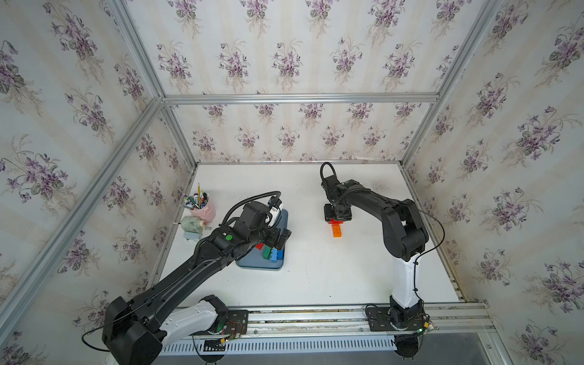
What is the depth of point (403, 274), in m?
0.593
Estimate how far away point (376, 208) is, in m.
0.595
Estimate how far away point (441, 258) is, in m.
0.914
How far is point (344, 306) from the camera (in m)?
0.787
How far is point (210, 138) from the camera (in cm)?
115.5
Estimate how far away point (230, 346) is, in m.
0.708
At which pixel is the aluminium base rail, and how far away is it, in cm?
(325, 330), 73.8 cm
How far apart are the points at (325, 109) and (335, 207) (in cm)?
49.7
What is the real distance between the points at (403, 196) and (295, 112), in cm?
68.1
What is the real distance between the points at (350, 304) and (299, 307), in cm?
17.9
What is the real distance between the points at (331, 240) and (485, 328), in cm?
57.9
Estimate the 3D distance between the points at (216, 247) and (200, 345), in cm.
43.9
